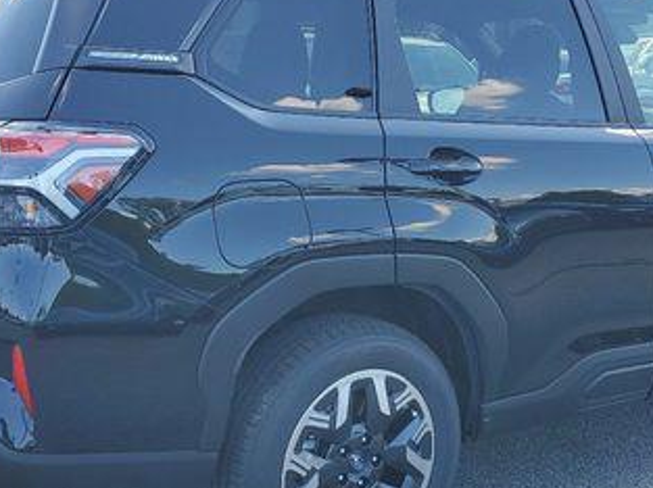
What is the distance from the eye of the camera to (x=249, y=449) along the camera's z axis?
108 inches

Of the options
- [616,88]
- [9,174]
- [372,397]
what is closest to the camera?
[9,174]

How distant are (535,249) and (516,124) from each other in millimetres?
393

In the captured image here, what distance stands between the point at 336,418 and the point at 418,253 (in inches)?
19.9

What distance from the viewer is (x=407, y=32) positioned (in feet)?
10.1

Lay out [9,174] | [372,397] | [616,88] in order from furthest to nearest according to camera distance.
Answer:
[616,88], [372,397], [9,174]

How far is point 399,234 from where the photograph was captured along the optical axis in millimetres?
2855

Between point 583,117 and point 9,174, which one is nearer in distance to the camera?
point 9,174

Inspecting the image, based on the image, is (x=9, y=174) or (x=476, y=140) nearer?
(x=9, y=174)

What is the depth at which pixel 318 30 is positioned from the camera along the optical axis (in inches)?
115

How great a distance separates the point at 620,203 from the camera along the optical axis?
334 cm

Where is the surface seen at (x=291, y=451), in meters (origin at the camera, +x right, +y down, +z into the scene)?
(-0.09, 0.55, 2.79)

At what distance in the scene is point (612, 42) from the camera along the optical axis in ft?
11.6

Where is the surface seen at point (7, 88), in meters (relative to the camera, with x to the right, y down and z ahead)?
(-0.78, -0.38, 2.59)

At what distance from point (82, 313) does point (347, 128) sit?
867 mm

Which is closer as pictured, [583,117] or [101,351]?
[101,351]

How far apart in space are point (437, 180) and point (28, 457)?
4.29 feet

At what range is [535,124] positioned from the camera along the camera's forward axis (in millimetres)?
3239

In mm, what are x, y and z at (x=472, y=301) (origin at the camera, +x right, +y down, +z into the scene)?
(427, 168, 3023)

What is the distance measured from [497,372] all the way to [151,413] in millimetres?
1108

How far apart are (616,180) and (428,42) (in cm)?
78

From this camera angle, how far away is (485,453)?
4.07m

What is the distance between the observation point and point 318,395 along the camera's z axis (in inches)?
110
